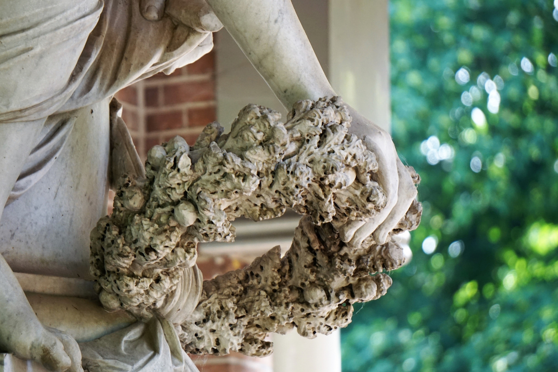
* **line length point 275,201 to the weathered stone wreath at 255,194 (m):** 0.03
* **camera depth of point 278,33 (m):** 1.97
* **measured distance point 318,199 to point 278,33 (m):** 0.25
